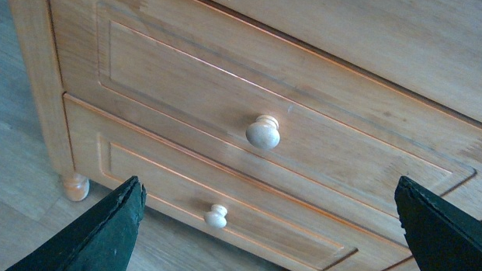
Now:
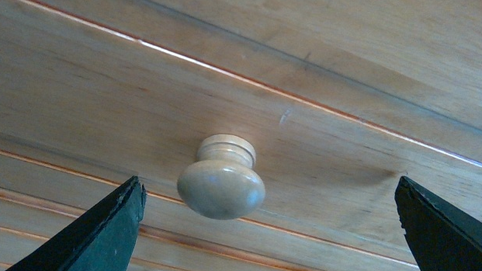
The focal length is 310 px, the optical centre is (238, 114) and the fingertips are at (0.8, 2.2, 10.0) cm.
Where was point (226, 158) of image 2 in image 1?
[265, 122]
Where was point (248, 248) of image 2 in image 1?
[275, 184]
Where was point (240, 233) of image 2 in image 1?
[271, 172]
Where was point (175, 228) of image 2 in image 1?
[238, 167]
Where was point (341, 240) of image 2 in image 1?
[323, 181]
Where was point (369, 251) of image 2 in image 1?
[339, 191]
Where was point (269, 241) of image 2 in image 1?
[286, 180]
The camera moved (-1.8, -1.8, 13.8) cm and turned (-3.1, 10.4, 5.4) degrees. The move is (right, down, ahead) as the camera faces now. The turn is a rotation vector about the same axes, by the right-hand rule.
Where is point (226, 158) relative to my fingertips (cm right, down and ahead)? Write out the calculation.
Match in image 1: (265, 122)
Lens distortion: small
With the camera's turn undone = (265, 122) rotated by (3.1, -10.4, -5.4) degrees = (208, 105)
Disparity in y = 105 - 158 = -53 px
Pixels from centre = 105 - 114 = -9 px
Depth = (focal length × move down - pixels from centre × move ahead) / disparity = (310 × (-1.8) - (-9) × 13.8) / (-53) = (-558 - (-124.2)) / (-53) = -433.8 / (-53) = 8.2 cm
Right of the camera = (x - centre x) × depth / focal length = (226 - 238) × 8.2 / 310 = -0.3 cm
Down from the camera = (y - centre y) × depth / focal length = (158 - 114) × 8.2 / 310 = 1.2 cm
From the fingertips = (right, down, depth) - fingertips = (-0.3, 1.2, 8.2) - (0.8, 2.2, 10.0) = (-1.1, -1.0, -1.8) cm
Would closing now pinch that exact spot? no
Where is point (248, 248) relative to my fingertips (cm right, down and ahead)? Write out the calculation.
Match in image 1: (275, 184)
Lens distortion: small
With the camera's turn undone = (275, 184) rotated by (3.1, -10.4, -5.4) degrees = (224, 165)
Disparity in y = 165 - 248 = -83 px
Pixels from centre = 165 - 114 = 51 px
Depth = (focal length × move down - pixels from centre × move ahead) / disparity = (310 × (-1.8) - 51 × 13.8) / (-83) = (-558 - 703.8) / (-83) = -1261.8 / (-83) = 15.2 cm
Right of the camera = (x - centre x) × depth / focal length = (248 - 238) × 15.2 / 310 = 0.5 cm
Down from the camera = (y - centre y) × depth / focal length = (248 - 114) × 15.2 / 310 = 6.6 cm
From the fingertips = (right, down, depth) - fingertips = (0.5, 6.6, 15.2) - (0.8, 2.2, 10.0) = (-0.3, 4.4, 5.2) cm
Would closing now pinch that exact spot? no
